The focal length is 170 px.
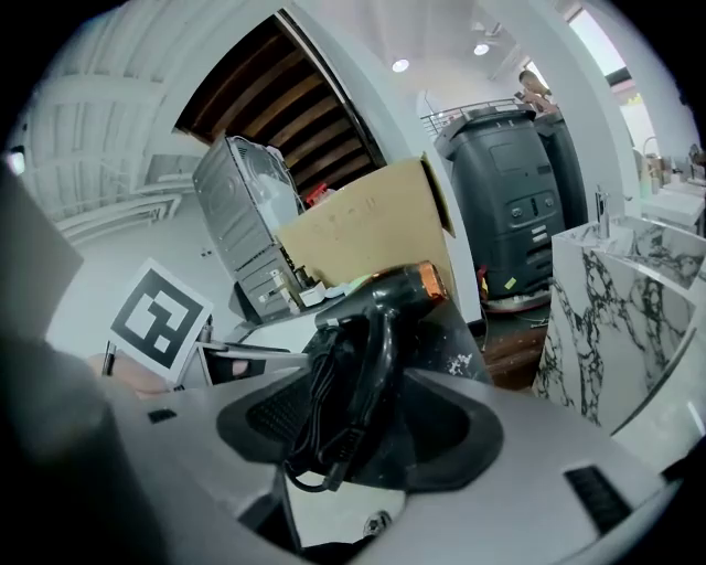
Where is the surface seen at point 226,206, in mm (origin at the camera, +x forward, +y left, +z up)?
(832, 808, 507)

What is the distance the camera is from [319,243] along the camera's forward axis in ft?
1.706

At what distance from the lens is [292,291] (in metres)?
0.603

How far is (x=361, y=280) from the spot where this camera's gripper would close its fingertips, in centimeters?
40.6

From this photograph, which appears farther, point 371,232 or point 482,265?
point 482,265

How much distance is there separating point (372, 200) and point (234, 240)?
0.972m

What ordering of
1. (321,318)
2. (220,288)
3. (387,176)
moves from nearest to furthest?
1. (321,318)
2. (387,176)
3. (220,288)

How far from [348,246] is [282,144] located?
1760mm

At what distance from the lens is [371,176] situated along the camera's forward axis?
387 millimetres

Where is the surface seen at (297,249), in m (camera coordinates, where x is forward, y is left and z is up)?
(0.556, 0.204, 0.132)

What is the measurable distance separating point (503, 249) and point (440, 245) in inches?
19.74

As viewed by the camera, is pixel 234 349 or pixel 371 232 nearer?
pixel 234 349

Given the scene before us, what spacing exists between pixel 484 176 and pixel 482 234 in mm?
279

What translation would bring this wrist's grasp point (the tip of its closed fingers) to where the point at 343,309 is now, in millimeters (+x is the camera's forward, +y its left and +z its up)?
(155, 12, 18)

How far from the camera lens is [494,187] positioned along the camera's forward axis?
53.9 centimetres

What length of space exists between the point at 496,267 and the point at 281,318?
3.372ft

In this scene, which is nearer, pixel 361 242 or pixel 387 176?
pixel 387 176

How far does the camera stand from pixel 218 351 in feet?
0.378

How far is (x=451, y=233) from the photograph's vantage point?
0.451 meters

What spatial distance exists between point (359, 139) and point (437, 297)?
2182mm

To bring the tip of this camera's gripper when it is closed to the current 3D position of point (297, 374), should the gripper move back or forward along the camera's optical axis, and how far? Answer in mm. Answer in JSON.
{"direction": "back", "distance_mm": 27}

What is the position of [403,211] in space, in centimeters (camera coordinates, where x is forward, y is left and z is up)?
(42.4, -13.0, 20.9)

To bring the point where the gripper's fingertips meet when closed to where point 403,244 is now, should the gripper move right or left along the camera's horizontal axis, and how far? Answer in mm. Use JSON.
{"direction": "right", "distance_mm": 146}

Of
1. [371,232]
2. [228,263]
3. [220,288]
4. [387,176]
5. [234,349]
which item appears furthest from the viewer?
[220,288]

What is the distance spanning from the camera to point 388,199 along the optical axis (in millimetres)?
413

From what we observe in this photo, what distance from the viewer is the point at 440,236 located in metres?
0.446

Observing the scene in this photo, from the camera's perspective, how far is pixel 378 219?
444 mm
